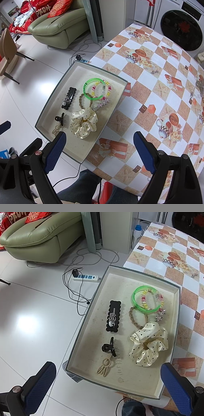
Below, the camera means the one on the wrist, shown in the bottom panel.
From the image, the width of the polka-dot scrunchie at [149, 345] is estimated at 9.6 cm.
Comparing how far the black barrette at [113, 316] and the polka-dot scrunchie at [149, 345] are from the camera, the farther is the black barrette.
